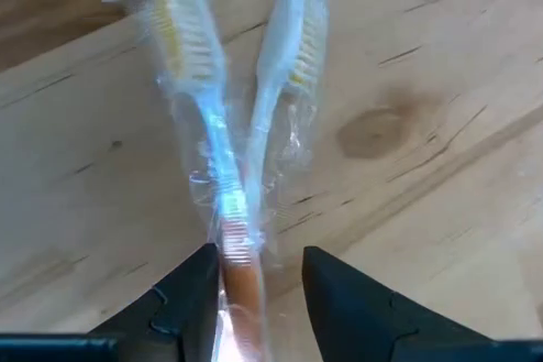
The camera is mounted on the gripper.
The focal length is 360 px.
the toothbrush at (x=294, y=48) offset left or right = right 1 cm
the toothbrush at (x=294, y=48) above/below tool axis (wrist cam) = up 6 cm
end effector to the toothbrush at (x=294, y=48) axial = 2 cm
